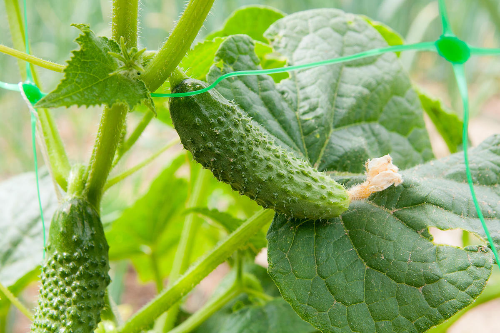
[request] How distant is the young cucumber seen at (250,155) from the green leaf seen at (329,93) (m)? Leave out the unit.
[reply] 0.093
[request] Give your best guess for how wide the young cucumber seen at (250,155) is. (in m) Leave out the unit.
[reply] 0.025
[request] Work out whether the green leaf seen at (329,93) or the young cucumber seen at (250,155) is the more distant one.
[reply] green leaf
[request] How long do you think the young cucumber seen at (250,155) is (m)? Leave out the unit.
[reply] 0.082
